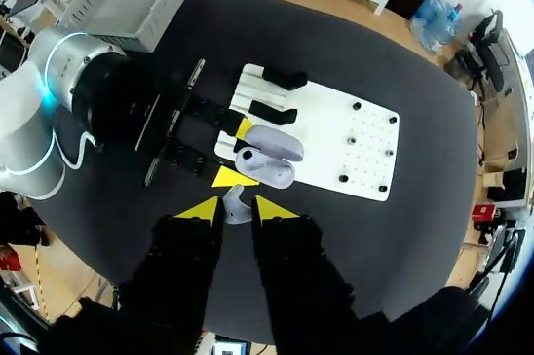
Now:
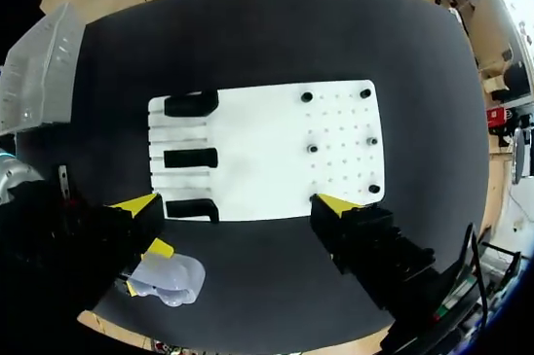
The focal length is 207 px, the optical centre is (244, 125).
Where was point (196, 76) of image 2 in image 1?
[286, 63]
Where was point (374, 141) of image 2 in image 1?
[390, 153]
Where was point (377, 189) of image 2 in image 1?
[385, 189]
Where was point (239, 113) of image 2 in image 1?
[311, 98]
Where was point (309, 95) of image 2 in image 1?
[358, 106]
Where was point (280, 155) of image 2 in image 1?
[329, 137]
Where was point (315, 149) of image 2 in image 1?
[352, 142]
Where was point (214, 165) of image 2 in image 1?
[291, 121]
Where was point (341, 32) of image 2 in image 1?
[388, 76]
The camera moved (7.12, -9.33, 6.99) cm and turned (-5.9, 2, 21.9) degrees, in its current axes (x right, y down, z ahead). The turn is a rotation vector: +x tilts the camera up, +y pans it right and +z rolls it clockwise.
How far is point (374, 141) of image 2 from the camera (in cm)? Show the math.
Same point in image 1: (390, 153)
Lens distortion: too large to triangulate
Depth ≈ 21.3 cm
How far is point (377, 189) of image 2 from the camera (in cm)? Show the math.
Same point in image 1: (385, 189)
Lens distortion: too large to triangulate
Depth ≈ 20.4 cm
